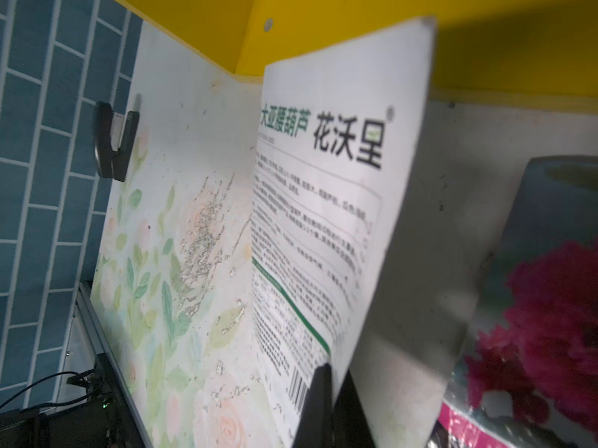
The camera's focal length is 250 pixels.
Of point 110,128 and point 570,302, the one nearer the lens is point 570,302.
From the lens, point 73,291 is about 55.8 centimeters away.
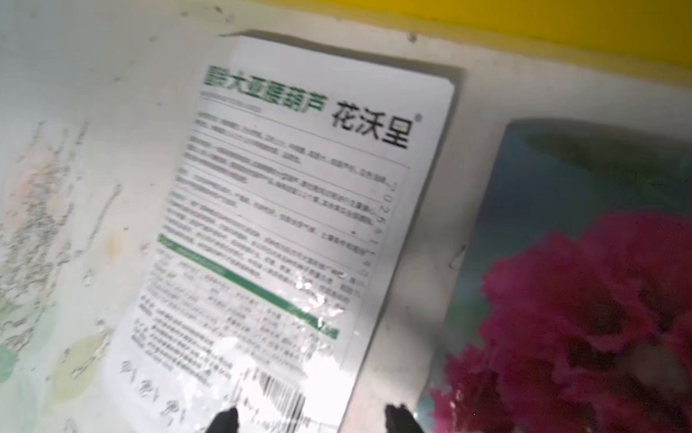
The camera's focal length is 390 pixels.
Of point 150,116 and point 462,276, the one nearer the lens is point 462,276.
From the lens, point 25,334 is about 21.4 centimeters away.
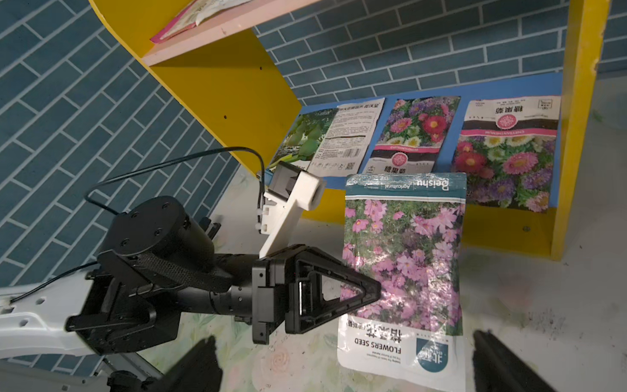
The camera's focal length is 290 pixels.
Of point 301,136 and point 305,360, the one nearer the lens is point 305,360.
From the lens, point 186,269 is about 25.0 centimeters away.
